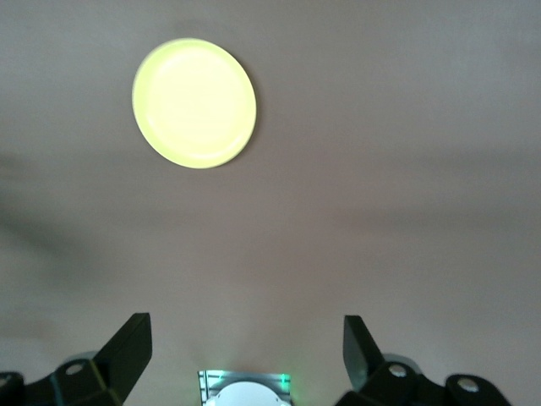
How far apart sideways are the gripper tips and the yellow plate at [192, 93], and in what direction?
The horizontal offset in the image from the tool tip to the yellow plate is 10.7 cm to the left.

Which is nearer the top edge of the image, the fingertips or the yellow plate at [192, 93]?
The yellow plate at [192, 93] is nearer the top of the image than the fingertips.

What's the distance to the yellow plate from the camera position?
The range from the camera to the yellow plate is 49.2 cm.

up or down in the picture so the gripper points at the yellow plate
From the wrist cam's viewpoint, getting the tool on the yellow plate means going up.

